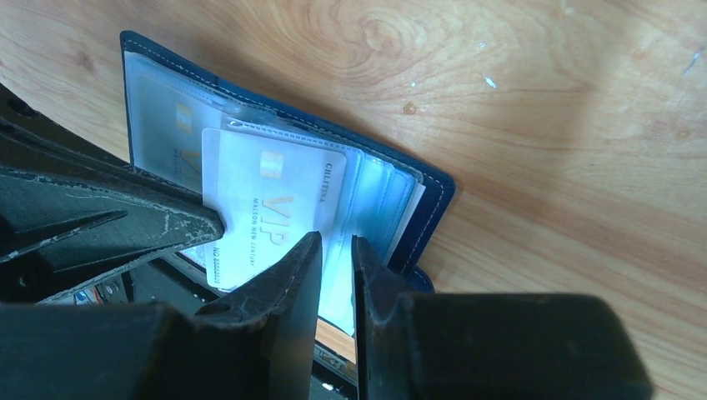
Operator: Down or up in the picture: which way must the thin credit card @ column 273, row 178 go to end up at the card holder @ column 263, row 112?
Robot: up
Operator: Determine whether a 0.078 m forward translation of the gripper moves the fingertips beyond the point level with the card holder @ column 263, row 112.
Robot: yes
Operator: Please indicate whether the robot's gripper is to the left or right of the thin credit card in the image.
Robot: right
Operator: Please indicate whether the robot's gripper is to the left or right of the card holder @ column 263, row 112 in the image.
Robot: right
